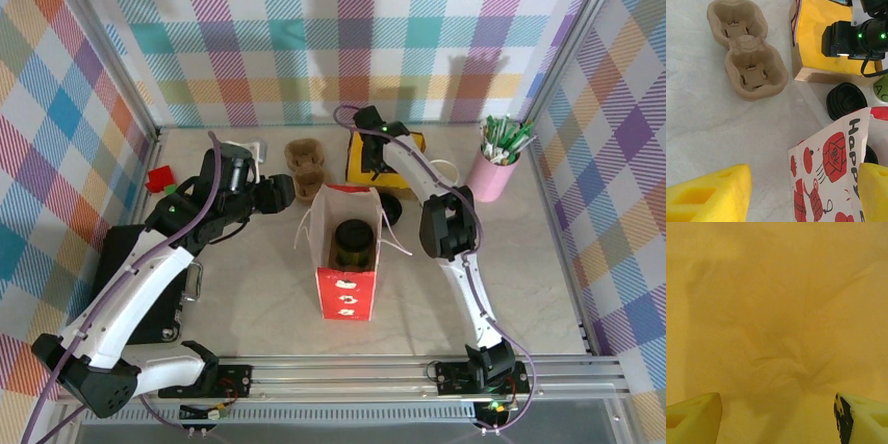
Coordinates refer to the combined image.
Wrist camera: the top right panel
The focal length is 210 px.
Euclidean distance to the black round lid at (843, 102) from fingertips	15 in
